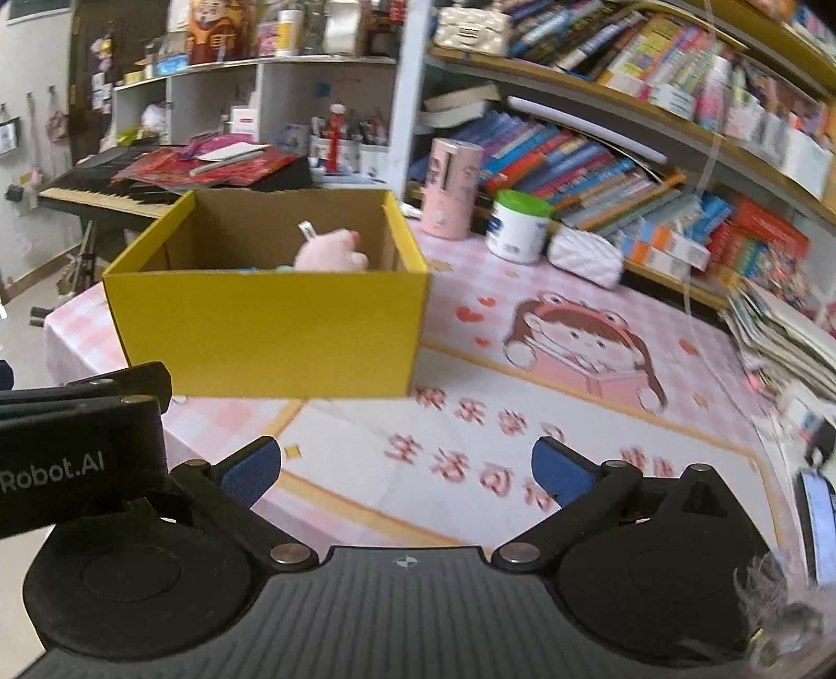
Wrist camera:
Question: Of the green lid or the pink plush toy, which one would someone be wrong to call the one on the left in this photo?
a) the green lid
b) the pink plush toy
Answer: a

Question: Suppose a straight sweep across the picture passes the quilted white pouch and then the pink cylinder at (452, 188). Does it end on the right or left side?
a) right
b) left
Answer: b

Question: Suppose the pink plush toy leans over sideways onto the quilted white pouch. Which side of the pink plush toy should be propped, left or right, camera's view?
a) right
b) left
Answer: a

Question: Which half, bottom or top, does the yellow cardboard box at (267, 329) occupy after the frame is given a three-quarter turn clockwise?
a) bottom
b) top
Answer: a

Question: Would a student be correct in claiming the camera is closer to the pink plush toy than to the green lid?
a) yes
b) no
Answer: a

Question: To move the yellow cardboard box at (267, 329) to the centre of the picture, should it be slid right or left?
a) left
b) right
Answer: b

